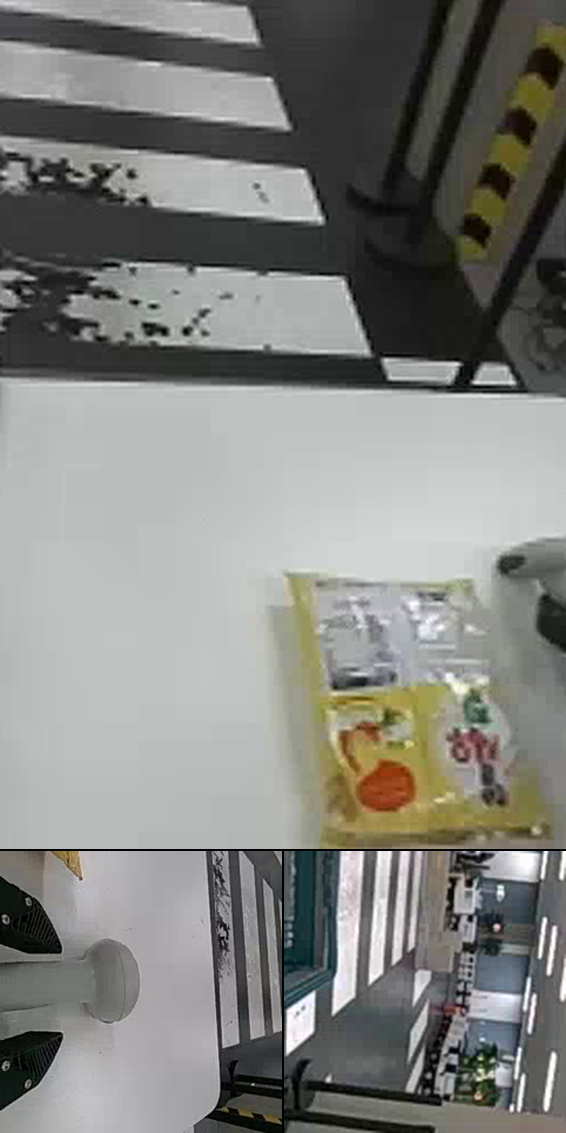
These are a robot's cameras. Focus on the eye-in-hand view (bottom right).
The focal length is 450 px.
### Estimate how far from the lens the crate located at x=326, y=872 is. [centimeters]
44.5

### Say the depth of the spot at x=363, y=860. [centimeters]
354.3

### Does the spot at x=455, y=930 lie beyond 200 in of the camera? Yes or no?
yes

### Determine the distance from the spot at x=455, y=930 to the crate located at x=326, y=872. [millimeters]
9271

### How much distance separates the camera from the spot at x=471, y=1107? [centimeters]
326.9

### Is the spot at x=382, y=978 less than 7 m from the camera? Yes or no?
yes

